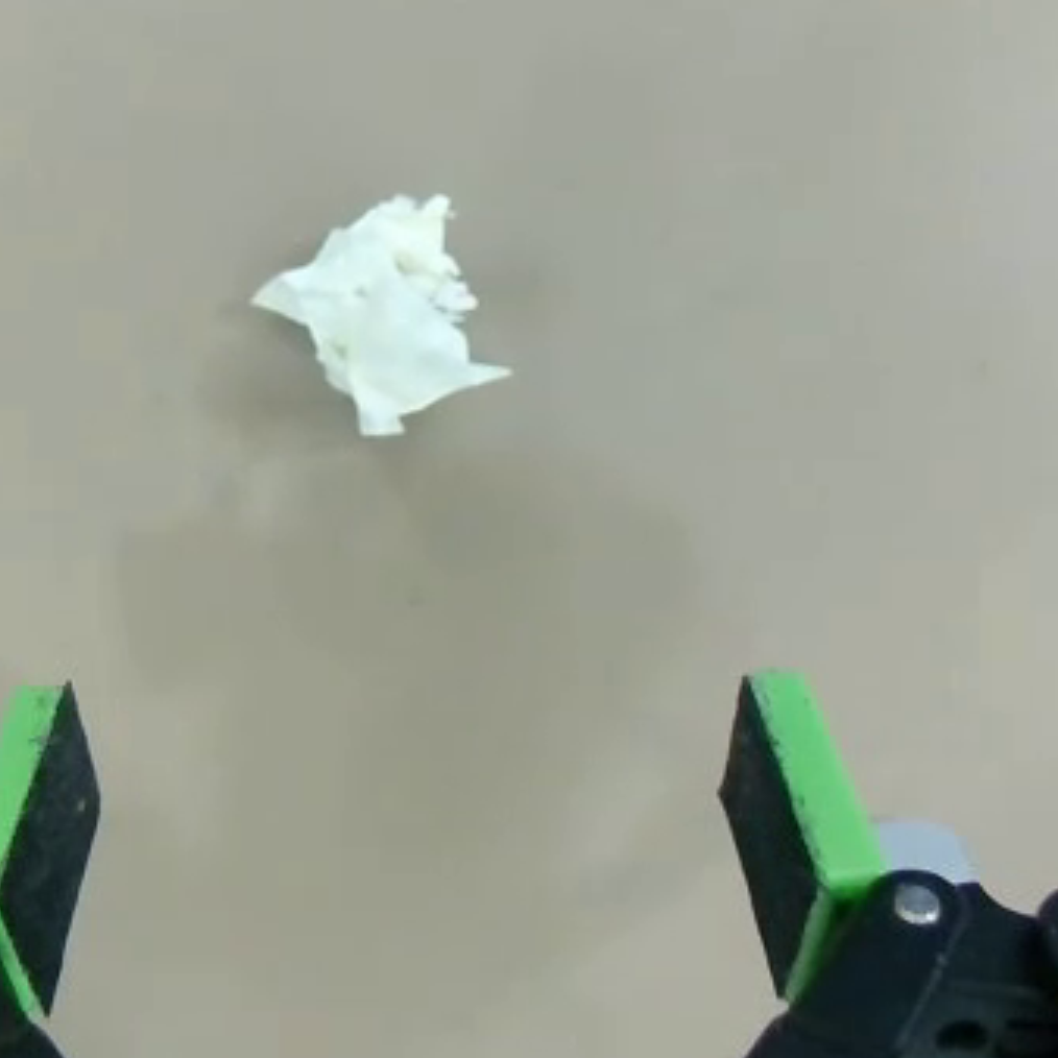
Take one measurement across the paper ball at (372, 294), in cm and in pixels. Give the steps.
Physical size ≈ 5.5 cm
Edge pixels: (338, 228), (430, 403)
Size in the image = √((430 - 338)² + (403 - 228)²) = 198 px
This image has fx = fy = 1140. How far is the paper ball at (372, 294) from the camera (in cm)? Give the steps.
Distance = focal length · physical size / size in the image = 1140 · 5.5 / 198 = 31.7 cm
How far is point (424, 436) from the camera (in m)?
0.323
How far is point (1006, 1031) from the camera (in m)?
0.082
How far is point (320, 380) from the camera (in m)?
0.322
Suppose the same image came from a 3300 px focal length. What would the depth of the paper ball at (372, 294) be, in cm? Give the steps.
Distance = focal length · physical size / size in the image = 3300 · 5.5 / 198 = 91.7 cm
